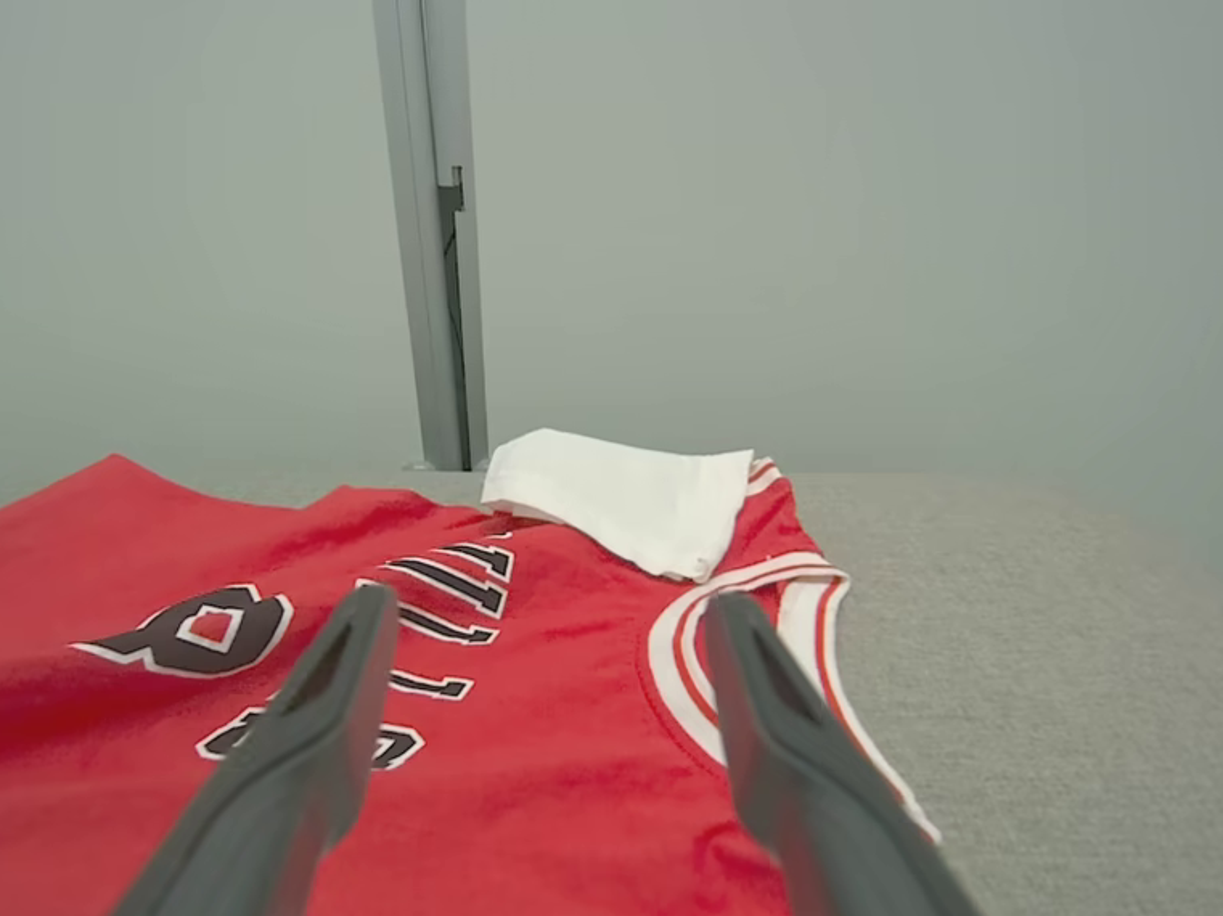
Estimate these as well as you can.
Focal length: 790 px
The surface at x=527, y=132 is 149 mm above the table.
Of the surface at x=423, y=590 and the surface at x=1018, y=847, the surface at x=1018, y=847 is lower.
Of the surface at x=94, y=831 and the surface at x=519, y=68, the surface at x=519, y=68 is higher.
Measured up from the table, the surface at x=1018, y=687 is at 0 mm.
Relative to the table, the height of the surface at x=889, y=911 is 128 mm.
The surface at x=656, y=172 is 121 mm above the table.
